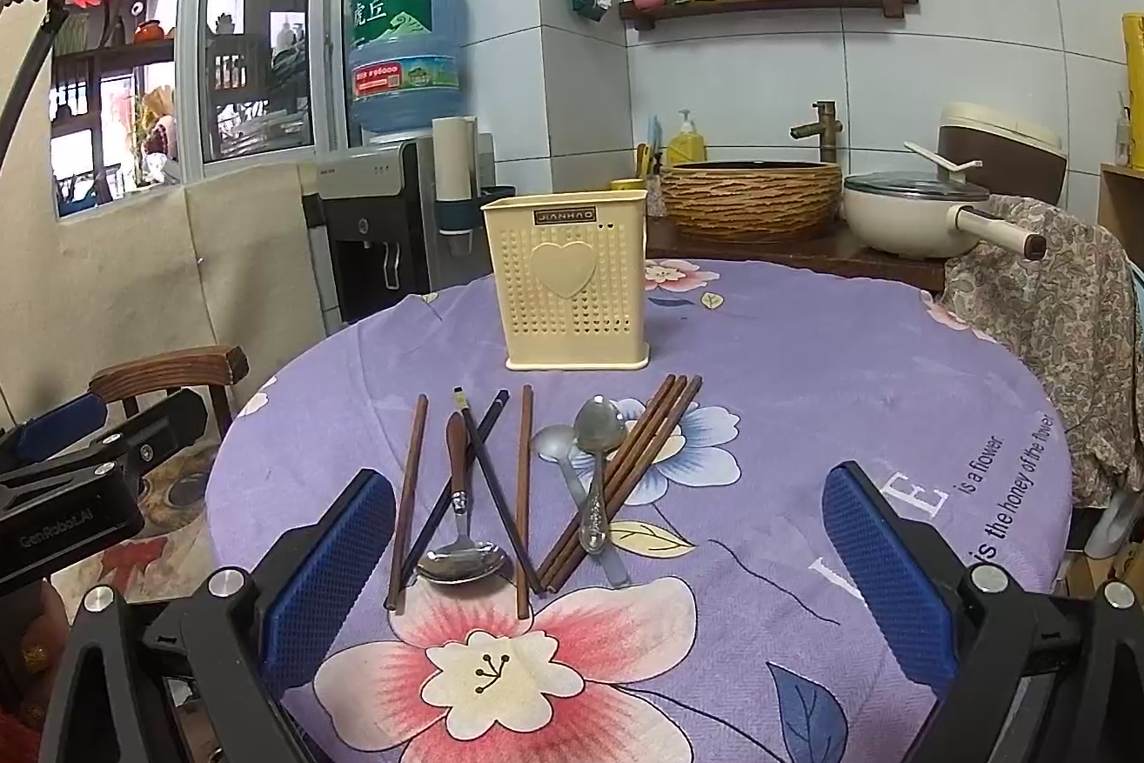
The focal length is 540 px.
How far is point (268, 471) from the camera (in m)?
0.334
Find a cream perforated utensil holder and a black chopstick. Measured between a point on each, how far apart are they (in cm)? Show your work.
Cream perforated utensil holder: at (569, 255), depth ≈ 45.7 cm
Black chopstick: at (482, 455), depth ≈ 34.7 cm
Difference across the image ≈ 15.5 cm
Depth difference = 45.7 - 34.7 = 11.0 cm
Straight-line distance = √(difference across the image² + depth difference²) = √(15.5² + 11.0²) = 19.0 cm
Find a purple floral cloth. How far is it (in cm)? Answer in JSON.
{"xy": [724, 706], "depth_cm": 16.2}
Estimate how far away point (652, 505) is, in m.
0.299
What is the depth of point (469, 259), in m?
1.157
